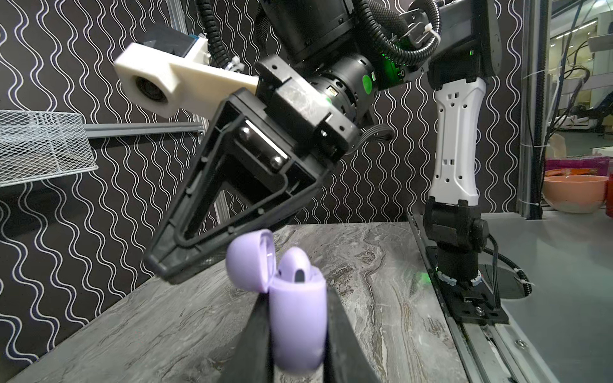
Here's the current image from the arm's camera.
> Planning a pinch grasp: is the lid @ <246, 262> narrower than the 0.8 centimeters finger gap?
no
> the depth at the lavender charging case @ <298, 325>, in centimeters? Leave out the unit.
6.6
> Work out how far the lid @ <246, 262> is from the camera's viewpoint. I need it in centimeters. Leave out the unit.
7.6
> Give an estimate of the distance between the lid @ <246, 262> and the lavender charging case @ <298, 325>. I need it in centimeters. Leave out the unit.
2.6
